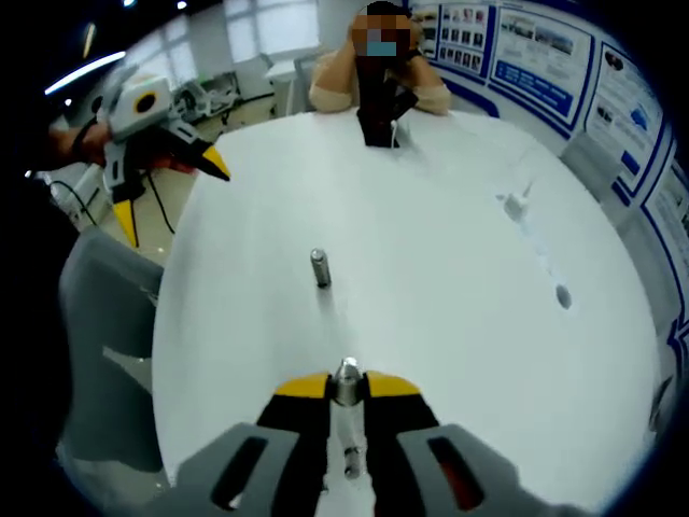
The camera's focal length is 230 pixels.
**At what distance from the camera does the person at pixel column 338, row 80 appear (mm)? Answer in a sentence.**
The camera is separated from the person at pixel column 338, row 80 by 475 mm.

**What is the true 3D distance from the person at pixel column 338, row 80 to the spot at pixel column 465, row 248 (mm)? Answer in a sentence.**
The direct distance between the person at pixel column 338, row 80 and the spot at pixel column 465, row 248 works out to 568 mm.

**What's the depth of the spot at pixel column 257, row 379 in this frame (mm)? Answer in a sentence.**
Looking through the camera, the spot at pixel column 257, row 379 is about 196 mm away.

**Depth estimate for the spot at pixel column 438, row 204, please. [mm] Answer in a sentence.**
The distance from the camera to the spot at pixel column 438, row 204 comes out to 323 mm.

